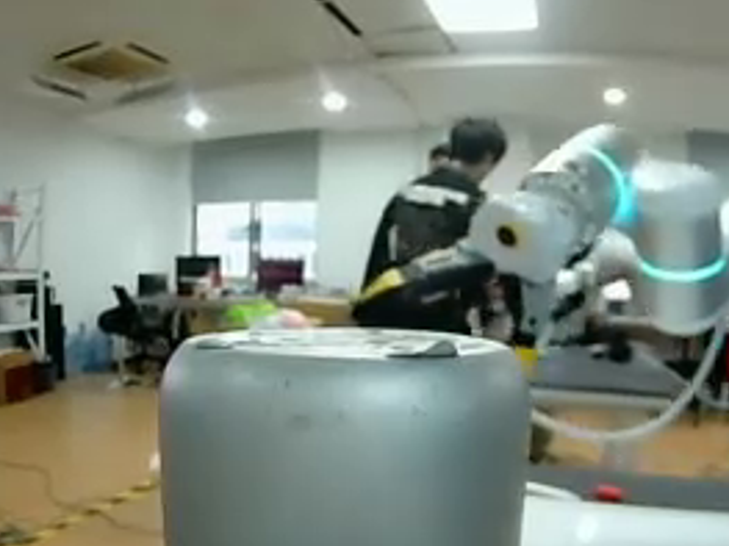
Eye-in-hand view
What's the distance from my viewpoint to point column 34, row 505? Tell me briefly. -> Around 2.14 m.
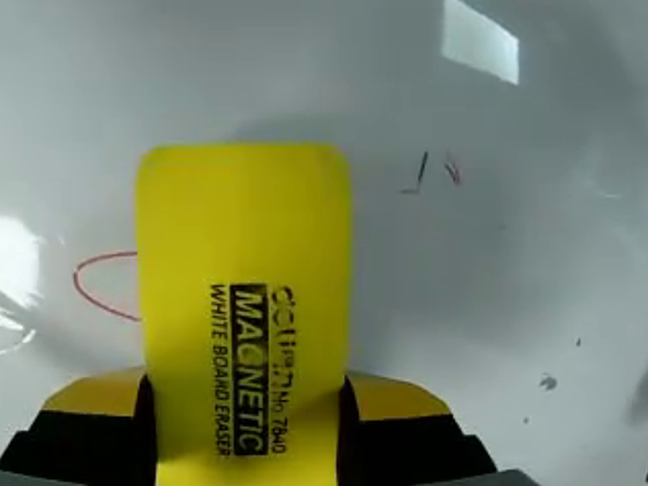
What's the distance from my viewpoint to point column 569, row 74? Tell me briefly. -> Around 0.19 m.
